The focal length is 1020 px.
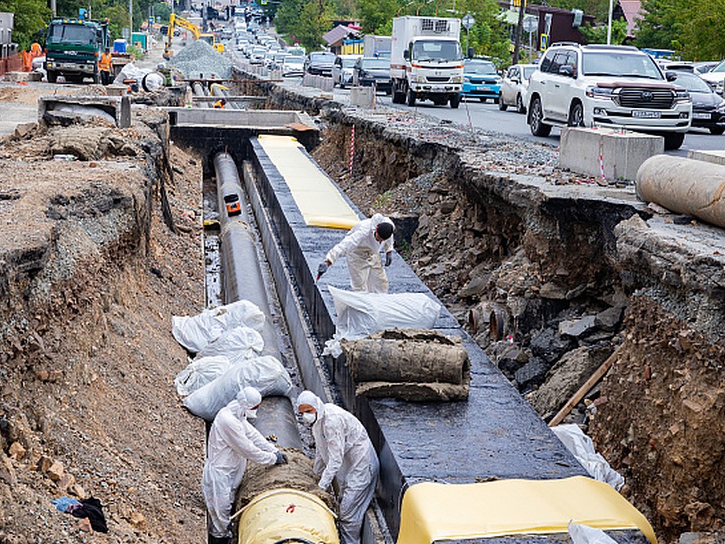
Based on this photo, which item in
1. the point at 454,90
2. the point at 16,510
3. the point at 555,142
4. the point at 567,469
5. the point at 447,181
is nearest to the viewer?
the point at 16,510

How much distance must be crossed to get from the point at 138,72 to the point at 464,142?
68.8 ft

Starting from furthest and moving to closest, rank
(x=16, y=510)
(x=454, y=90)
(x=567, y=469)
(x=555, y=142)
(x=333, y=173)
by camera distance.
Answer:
(x=454, y=90) > (x=333, y=173) > (x=555, y=142) > (x=567, y=469) > (x=16, y=510)

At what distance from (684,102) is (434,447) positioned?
11.6 meters

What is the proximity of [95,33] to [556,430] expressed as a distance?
105ft

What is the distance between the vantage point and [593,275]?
35.9 ft

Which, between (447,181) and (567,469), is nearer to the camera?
(567,469)

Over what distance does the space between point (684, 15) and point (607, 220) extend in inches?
1185

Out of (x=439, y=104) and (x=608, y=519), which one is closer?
(x=608, y=519)

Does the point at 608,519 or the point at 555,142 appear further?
the point at 555,142

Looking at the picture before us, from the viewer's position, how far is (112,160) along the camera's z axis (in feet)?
47.7

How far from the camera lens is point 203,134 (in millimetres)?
27173

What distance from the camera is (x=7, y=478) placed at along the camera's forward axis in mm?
6101

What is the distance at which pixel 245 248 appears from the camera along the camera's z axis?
16.5 meters

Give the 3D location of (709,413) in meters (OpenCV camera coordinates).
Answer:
(2.50, 1.02, 7.46)

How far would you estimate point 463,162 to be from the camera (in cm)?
1478

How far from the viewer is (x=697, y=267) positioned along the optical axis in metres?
7.94

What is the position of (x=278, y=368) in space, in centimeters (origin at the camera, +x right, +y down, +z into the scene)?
(-86, 98, 1041)

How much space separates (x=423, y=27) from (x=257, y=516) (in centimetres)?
3154

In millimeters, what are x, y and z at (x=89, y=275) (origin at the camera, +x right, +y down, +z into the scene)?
(-2714, 31, 10033)

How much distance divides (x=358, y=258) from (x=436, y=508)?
4547mm

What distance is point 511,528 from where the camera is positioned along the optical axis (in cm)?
658

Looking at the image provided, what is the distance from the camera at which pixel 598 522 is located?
6.67 metres
